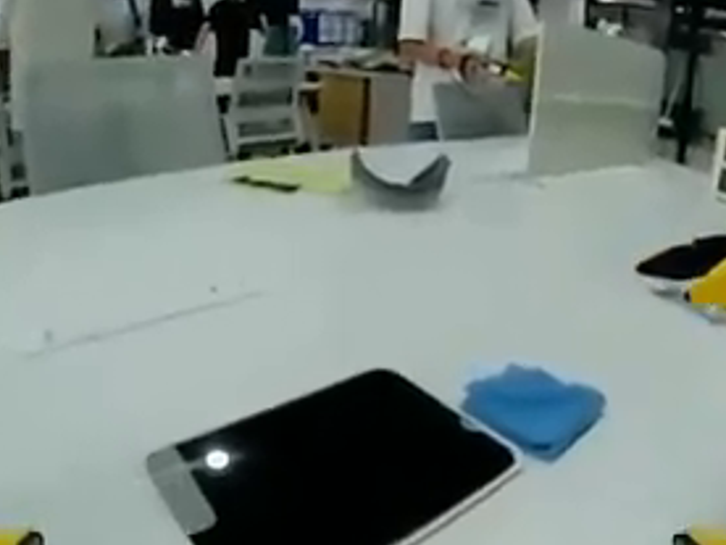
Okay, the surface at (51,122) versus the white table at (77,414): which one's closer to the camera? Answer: The white table at (77,414)
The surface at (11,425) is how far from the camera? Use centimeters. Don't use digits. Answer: Thirty-eight centimetres
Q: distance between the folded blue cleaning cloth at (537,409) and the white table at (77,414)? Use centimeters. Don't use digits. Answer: Thirty-eight centimetres
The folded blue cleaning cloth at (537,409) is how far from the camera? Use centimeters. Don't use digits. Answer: Forty-three centimetres
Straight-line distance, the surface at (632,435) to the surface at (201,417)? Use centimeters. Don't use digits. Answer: Thirty-six centimetres
